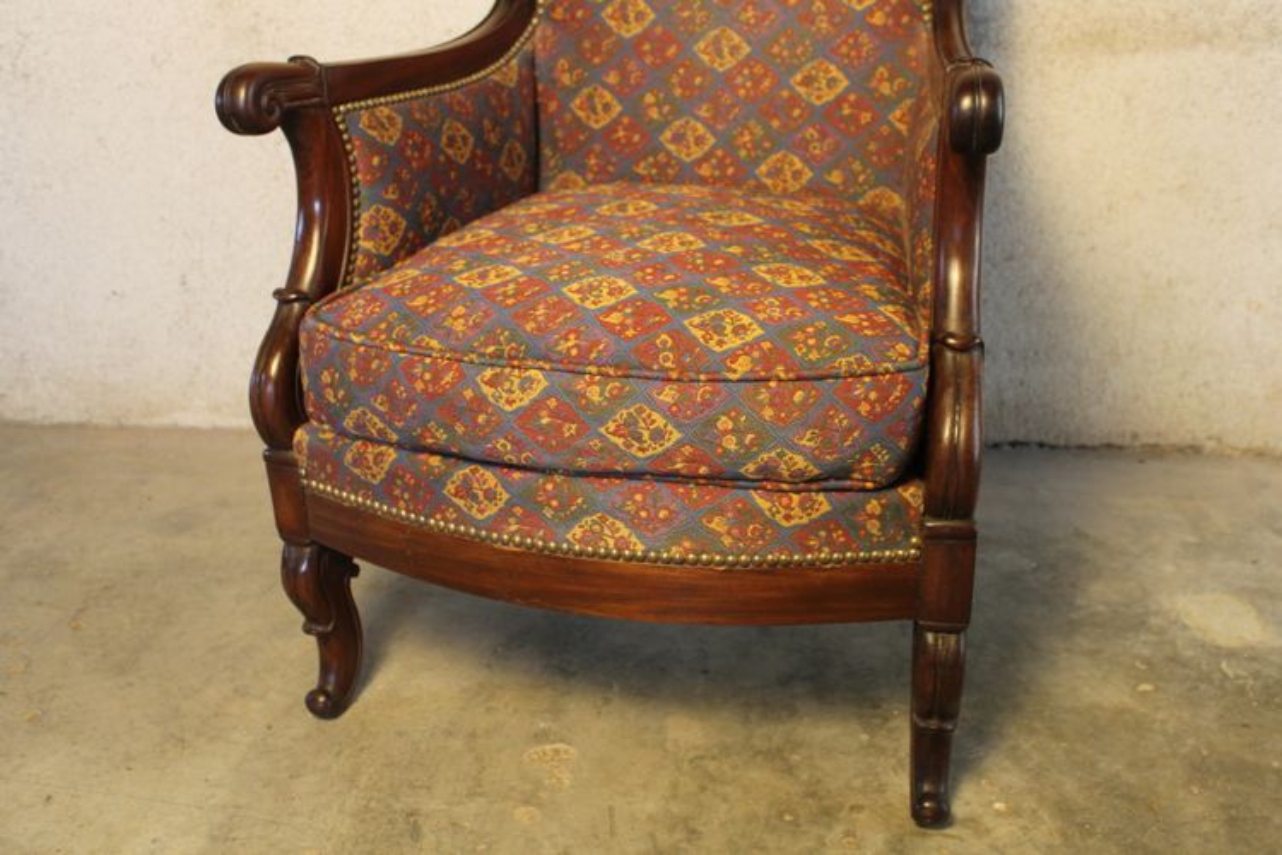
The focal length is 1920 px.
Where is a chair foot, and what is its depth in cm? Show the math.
Location: (934, 720)
Opposite edges: (929, 826), (939, 633)
Size in the image = √((939 - 929)² + (826 - 633)²) = 193 px
Physical size ≈ 17.0 cm
Distance from the camera = focal length · physical size / size in the image = 1920 · 17.0 / 193 = 169.1 cm
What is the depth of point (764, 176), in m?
2.07
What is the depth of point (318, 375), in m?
1.73
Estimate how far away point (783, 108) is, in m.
2.06
